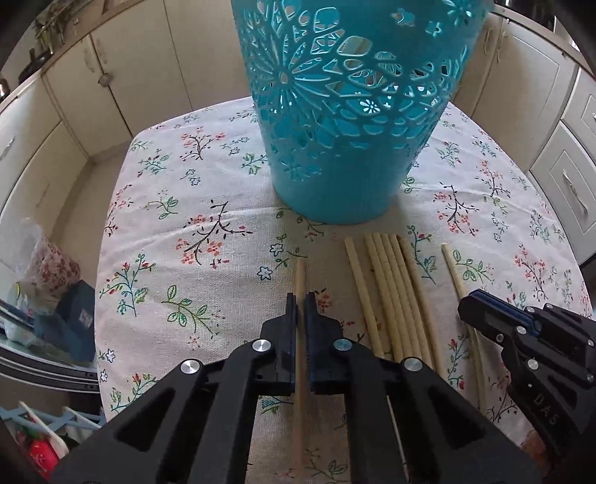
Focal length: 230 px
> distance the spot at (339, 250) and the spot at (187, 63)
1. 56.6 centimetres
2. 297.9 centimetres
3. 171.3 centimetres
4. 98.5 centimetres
4. 98.5 centimetres
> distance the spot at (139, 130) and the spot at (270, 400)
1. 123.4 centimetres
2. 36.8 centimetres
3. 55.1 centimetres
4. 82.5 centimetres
1. 123.4 centimetres
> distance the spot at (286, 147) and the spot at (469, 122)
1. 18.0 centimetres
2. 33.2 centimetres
2. 33.2 centimetres
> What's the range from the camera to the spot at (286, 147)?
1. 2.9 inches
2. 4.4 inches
2. 4.4 inches
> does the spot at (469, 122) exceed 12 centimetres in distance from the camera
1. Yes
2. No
1. Yes
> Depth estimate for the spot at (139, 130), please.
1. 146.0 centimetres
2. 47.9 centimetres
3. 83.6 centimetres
3. 83.6 centimetres
